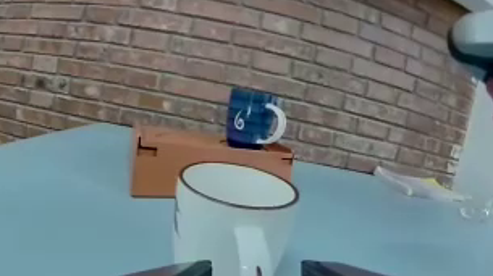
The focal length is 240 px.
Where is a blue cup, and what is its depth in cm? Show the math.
Position in the image: (254, 120)
Opposite edges: (227, 117), (285, 117)
Size in pixels = 285 − 227 = 58 px
Physical size ≈ 8.7 cm
Depth = focal length × physical size ÷ size in pixels = 240 × 8.7 ÷ 58 = 36.0 cm
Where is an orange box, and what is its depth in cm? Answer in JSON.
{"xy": [204, 152], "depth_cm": 31.5}
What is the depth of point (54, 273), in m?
0.138
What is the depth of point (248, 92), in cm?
34.7
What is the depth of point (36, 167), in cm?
28.8
